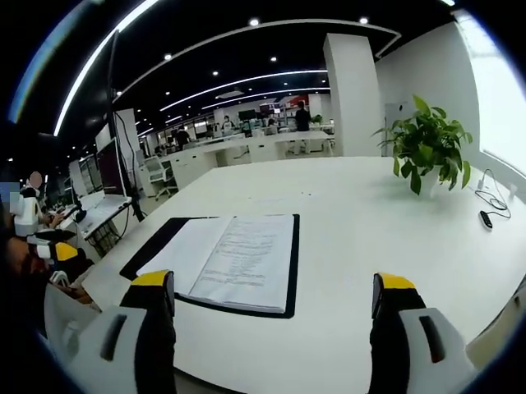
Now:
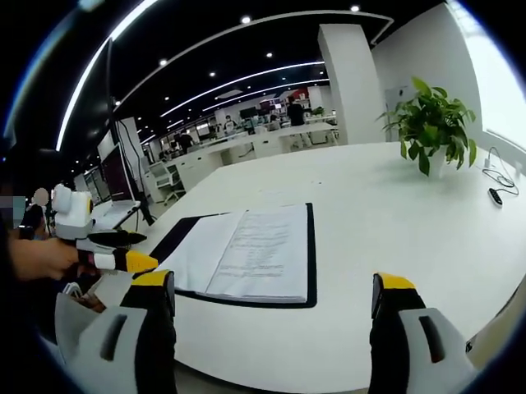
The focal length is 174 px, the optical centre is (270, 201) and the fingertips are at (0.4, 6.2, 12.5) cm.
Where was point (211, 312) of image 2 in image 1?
[195, 314]
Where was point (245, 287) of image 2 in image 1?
[227, 293]
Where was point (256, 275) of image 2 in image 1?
[239, 282]
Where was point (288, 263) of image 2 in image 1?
[271, 273]
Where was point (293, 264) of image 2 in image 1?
[275, 275]
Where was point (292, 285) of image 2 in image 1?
[272, 295]
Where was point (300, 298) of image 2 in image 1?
[279, 308]
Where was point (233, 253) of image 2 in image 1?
[218, 258]
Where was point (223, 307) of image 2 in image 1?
[206, 311]
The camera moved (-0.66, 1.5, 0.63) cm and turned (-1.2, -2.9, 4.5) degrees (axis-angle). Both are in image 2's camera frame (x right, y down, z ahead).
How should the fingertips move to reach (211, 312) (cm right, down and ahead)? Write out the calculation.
Match in image 1: (195, 314)
Lens distortion: too large to triangulate
Depth ≈ 24.7 cm
Right of the camera ≈ -10.3 cm
Down from the camera ≈ 19.5 cm
From the fingertips = (right, down, depth) - fingertips = (-10.3, 19.5, 24.7) - (0.4, 6.2, 12.5) = (-10.7, 13.3, 12.2) cm
If I closed now, would that point be between the fingertips? no
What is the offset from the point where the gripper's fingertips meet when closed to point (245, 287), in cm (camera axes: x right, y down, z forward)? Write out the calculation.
Match in image 1: (227, 293)
Lens distortion: too large to triangulate
Depth ≈ 27.1 cm
Right of the camera ≈ -4.3 cm
Down from the camera ≈ 14.9 cm
From the fingertips = (right, down, depth) - fingertips = (-4.3, 14.9, 27.1) - (0.4, 6.2, 12.5) = (-4.7, 8.7, 14.6) cm
If I closed now, would that point be between the fingertips? no
